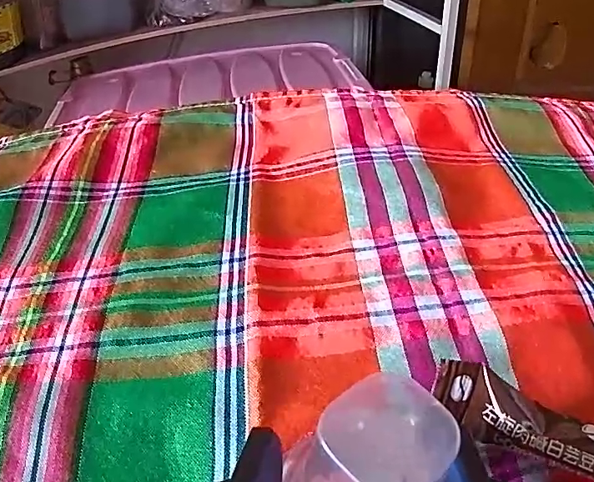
please estimate depth for pixel (349, 246)
Don't use digits.
one hundred ninety-eight millimetres
Tell me how far into the scene pixel (480, 267) sits, measured from the camera. Don't use digits.
one hundred eighty-six millimetres
Pixel (107, 479) and pixel (469, 464): distance? Don't use digits.
one hundred millimetres
What's the z-distance of pixel (375, 22) from the camera? Don't use digits.
one thousand one hundred fifty-five millimetres
Need depth of pixel (148, 179) from the camera. Don't use digits.
two hundred forty-five millimetres
Which has more distance from the camera: pixel (107, 479) or pixel (396, 257)?
pixel (396, 257)
